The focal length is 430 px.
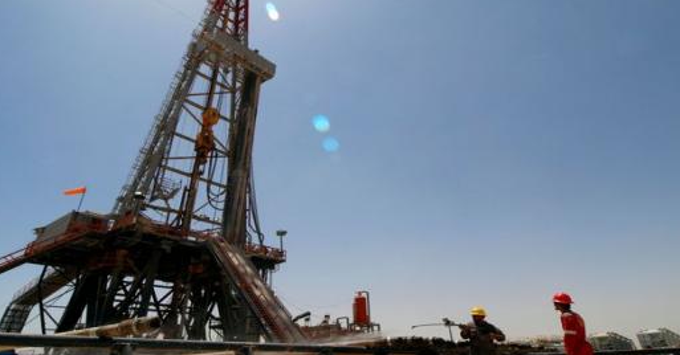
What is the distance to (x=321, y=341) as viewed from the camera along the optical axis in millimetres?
21610

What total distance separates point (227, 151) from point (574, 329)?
28.9 m

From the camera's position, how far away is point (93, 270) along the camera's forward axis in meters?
24.7

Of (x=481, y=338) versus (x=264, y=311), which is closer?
(x=481, y=338)

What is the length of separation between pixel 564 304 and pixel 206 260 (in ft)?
73.0

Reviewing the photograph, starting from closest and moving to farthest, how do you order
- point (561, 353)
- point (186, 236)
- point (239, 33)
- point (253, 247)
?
1. point (561, 353)
2. point (186, 236)
3. point (253, 247)
4. point (239, 33)

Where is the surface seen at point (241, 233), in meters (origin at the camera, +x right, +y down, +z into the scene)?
(-6.73, 3.87, 29.46)

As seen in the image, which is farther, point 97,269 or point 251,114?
point 251,114

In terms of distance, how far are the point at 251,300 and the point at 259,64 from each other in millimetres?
20471

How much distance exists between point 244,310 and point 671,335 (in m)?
24.4

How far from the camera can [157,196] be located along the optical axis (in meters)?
28.0

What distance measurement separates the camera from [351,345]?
646 centimetres

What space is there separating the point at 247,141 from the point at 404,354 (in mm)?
26450

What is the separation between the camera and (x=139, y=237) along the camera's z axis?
22.8m

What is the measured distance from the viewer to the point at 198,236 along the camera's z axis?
24.7 m

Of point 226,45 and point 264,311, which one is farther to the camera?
point 226,45

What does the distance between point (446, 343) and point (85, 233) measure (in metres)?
21.1

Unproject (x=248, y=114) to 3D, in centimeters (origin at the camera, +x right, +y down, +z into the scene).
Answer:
(-694, -477, 3278)

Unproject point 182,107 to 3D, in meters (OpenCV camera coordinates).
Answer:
(-11.05, -4.87, 30.35)

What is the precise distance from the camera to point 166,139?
2911cm

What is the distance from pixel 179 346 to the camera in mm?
4015

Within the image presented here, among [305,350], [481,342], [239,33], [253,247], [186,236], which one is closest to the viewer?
[305,350]

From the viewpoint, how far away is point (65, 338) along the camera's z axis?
3.38m
